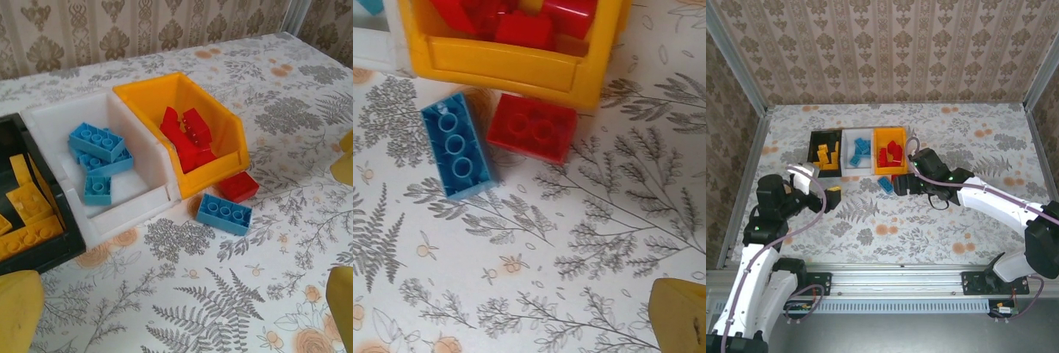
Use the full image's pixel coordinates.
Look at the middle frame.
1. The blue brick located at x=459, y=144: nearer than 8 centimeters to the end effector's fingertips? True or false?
False
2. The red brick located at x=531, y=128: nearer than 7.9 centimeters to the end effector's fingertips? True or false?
False
